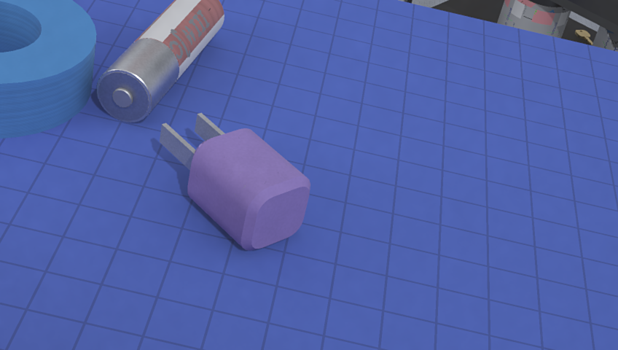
If you stretched a string from the battery located at <158, 58> straight to the charger located at <241, 183>, how long would it be?
About 68 mm

If you stretched a string from pixel <494, 208> straight to pixel <44, 121>, how long would it be?
About 139 mm

If you stretched a string from pixel <43, 3> straight to pixel <141, 49>, how long would it be?
About 38 mm

If you stretched a string from pixel <227, 1> straight to pixel <239, 125>, how long would it be?
About 83 mm

Depth of the charger located at <241, 183> from the viewer?
About 290 mm

i need the depth for the battery located at <158, 58>
About 338 mm

Find the depth of pixel <44, 121>.
About 324 mm

in the picture how much farther away pixel <227, 1> is than pixel <239, 125>
About 66 mm

